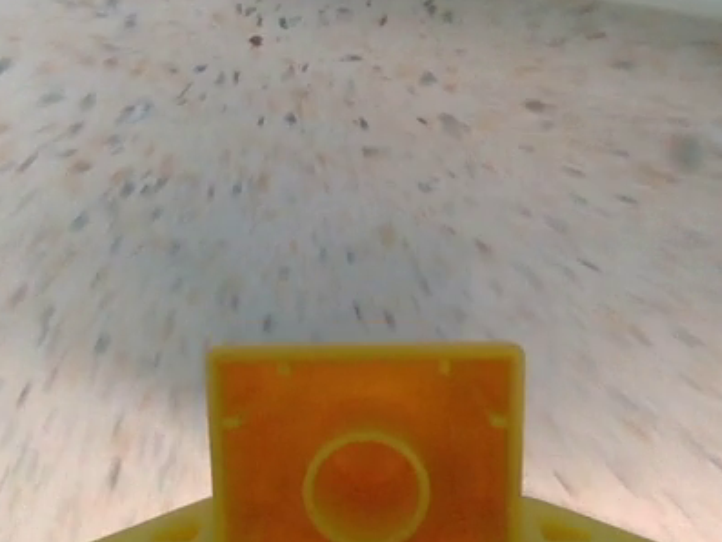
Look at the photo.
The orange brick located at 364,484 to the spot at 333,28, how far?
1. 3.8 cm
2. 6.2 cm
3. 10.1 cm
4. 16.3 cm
3
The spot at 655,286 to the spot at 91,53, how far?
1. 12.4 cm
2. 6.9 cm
1
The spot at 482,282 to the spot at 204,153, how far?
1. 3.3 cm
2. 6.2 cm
2
